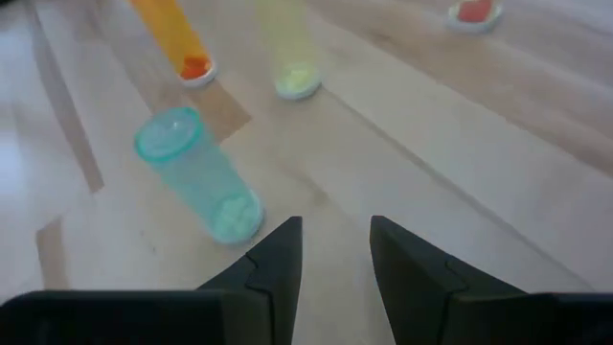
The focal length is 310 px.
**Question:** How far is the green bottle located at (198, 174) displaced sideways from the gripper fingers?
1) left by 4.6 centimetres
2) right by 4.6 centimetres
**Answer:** 1) left by 4.6 centimetres

